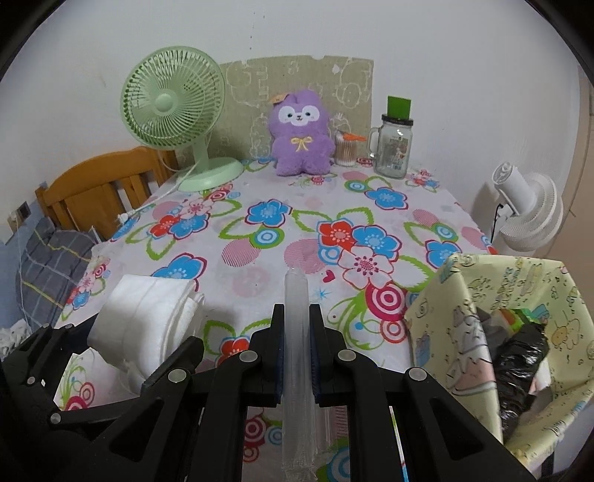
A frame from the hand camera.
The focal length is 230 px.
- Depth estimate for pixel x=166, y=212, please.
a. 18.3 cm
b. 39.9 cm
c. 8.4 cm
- b.
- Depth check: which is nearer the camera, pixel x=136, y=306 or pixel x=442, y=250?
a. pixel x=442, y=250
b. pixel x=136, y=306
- b.
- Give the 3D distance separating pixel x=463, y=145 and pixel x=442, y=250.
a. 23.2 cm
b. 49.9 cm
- b.
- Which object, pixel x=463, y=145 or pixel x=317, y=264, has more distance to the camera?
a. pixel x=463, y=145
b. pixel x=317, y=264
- a.
